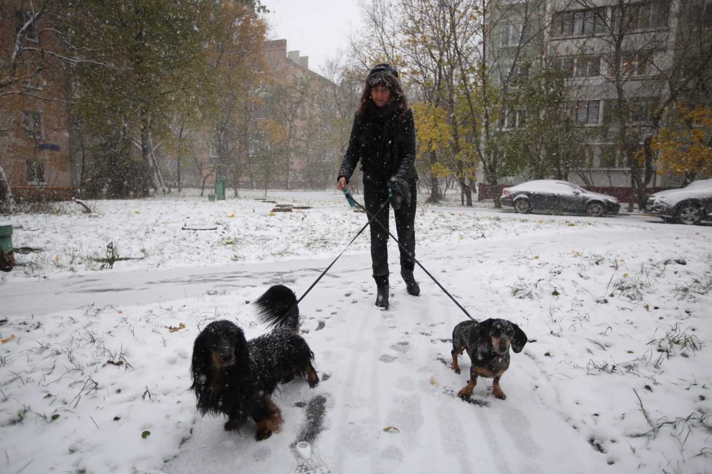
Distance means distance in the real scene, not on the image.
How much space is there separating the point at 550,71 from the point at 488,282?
58.1ft

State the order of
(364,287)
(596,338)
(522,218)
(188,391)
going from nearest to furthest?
(188,391)
(596,338)
(364,287)
(522,218)

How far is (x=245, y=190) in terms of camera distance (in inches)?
1375

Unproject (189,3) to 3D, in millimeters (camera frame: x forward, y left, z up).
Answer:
(17047, 8193, 11482)

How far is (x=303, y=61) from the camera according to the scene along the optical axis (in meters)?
48.3

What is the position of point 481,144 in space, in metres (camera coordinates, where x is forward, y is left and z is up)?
(19.45, -7.04, 5.22)

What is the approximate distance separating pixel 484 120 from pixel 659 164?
312 inches

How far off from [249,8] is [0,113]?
1471 cm

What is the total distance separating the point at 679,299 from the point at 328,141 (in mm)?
35167

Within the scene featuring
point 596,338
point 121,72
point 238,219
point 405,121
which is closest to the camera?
point 596,338

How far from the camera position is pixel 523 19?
17.9 m

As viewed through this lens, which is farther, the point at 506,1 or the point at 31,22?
the point at 506,1

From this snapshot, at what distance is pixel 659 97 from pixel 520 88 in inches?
237

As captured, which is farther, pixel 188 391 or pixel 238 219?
pixel 238 219

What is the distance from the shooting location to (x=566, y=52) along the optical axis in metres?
18.6

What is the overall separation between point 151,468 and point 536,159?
1993 centimetres

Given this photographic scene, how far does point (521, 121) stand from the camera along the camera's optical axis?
57.8ft

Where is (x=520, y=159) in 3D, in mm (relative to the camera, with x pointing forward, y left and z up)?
(17406, -8238, 3908)

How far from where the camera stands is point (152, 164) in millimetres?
22156

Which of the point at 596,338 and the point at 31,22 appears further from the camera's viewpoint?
the point at 31,22

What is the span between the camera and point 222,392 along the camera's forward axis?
1603 mm

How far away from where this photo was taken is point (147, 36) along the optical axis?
16141 millimetres

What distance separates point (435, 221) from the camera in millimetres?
10328
